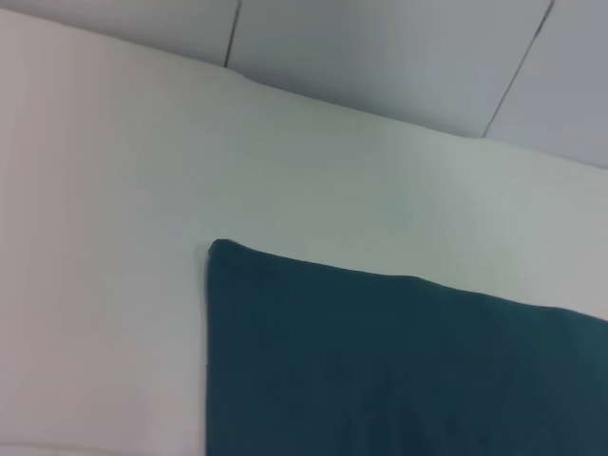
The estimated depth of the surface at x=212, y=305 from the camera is 39 cm.
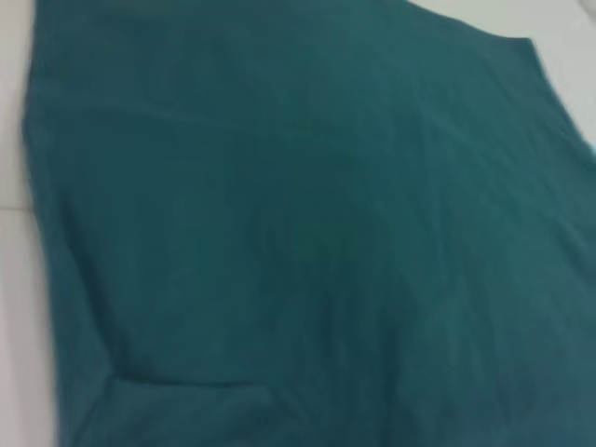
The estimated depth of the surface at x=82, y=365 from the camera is 23 cm.
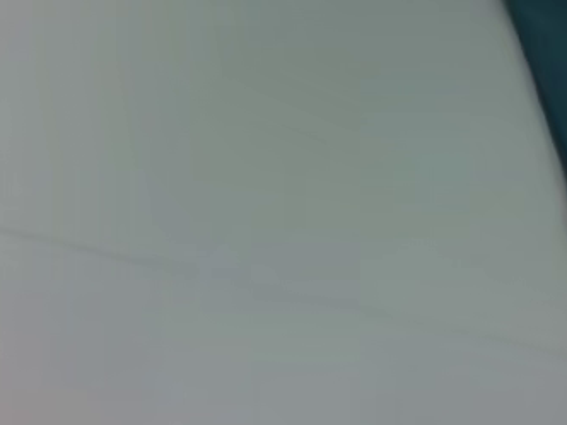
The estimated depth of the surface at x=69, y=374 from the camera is 27 cm.
